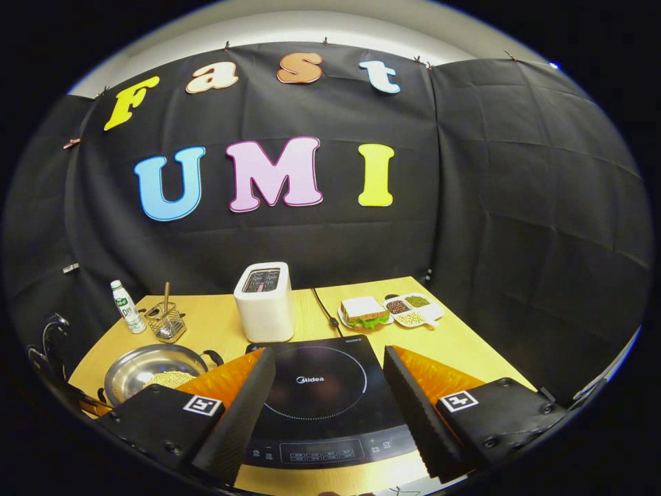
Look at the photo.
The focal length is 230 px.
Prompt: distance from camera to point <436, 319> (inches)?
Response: 20.8 inches

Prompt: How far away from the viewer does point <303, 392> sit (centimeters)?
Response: 29.1 centimeters

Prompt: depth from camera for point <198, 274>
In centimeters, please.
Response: 79.9 centimeters

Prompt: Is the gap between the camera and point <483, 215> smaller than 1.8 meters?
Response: yes

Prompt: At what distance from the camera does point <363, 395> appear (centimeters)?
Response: 27.6 centimeters

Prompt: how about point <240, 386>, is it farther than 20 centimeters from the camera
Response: no

